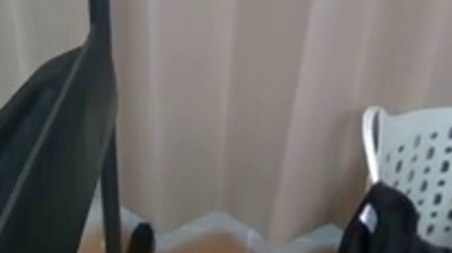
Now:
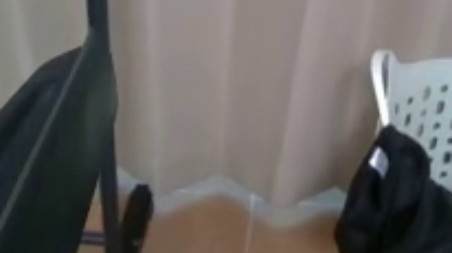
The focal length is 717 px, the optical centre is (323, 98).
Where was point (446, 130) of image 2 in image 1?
[436, 174]
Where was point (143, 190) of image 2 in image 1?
[145, 228]
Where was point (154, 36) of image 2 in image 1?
[156, 87]
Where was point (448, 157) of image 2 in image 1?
[438, 199]
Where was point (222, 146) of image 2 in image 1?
[221, 185]
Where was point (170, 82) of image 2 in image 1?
[171, 129]
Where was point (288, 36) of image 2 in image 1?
[284, 87]
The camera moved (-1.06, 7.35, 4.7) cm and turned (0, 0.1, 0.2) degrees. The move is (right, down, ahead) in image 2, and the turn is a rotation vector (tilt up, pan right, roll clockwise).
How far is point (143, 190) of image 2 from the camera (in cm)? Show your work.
Match in image 1: (145, 228)
Lens distortion: small
With the camera's turn undone = (145, 228) rotated by (0, -0.1, -0.2) degrees = (144, 229)
Parallax in y = 229 - 190 = 39 px
Pixels from centre = 229 - 98 = 131 px
Depth = (focal length * move down - pixels from centre * move ahead) / parallax = (717 * 7.35 - 131 * 4.7) / 39 = (5269.95 - 615.7) / 39 = 4654.25 / 39 = 119.3 cm
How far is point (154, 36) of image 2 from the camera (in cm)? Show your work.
Match in image 1: (156, 87)
Lens distortion: small
With the camera's turn undone = (156, 87) rotated by (0, -0.1, -0.2) degrees = (155, 88)
Parallax in y = 88 - 36 = 52 px
Pixels from centre = 88 - 98 = -10 px
Depth = (focal length * move down - pixels from centre * move ahead) / parallax = (717 * 7.35 - (-10) * 4.7) / 52 = (5269.95 - (-47)) / 52 = 5316.95 / 52 = 102.2 cm
